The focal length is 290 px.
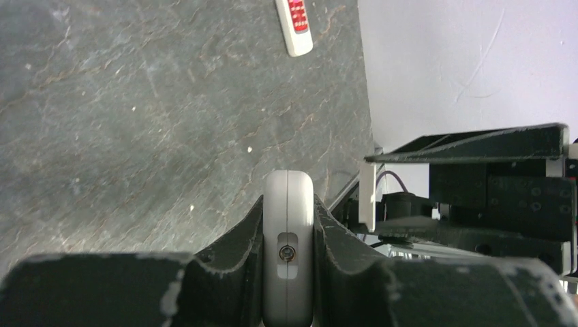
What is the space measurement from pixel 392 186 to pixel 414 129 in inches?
6.12

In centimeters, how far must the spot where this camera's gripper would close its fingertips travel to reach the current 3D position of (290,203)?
5.0

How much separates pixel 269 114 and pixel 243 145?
0.064 meters

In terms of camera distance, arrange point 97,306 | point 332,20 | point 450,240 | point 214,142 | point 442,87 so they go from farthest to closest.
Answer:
point 442,87 → point 332,20 → point 214,142 → point 450,240 → point 97,306

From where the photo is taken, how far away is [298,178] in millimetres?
105

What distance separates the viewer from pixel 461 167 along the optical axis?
0.778ft

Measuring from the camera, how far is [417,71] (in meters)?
0.689

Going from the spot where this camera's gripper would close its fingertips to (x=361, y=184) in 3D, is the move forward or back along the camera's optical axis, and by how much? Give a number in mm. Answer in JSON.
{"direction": "forward", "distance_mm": 70}

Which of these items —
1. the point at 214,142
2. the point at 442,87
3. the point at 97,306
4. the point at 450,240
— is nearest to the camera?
the point at 97,306

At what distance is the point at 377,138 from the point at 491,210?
589 mm

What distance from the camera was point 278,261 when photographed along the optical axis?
0.306ft

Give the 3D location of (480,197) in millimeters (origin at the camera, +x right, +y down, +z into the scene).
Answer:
(144, 26, 224)

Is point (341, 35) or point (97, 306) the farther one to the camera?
point (341, 35)

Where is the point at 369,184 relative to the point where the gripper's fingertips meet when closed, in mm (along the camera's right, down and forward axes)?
(58, -5, 65)

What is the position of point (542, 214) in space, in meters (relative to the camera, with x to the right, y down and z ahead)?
(0.165, 0.033, 0.192)

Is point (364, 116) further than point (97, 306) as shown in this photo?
Yes

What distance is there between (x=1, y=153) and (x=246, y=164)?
20.0cm

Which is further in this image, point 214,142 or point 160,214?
point 214,142

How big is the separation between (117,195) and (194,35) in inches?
6.14

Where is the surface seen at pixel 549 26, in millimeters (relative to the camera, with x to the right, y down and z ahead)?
(490, -262, 557)

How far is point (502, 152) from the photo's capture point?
195mm

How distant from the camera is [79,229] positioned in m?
0.188

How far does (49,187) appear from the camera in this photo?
17.4cm

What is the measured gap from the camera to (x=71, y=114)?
185mm

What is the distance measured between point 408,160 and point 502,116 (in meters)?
0.578

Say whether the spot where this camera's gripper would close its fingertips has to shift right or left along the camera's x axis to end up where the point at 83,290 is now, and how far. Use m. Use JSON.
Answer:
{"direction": "left", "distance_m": 0.021}

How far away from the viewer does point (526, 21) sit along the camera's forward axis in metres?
0.570
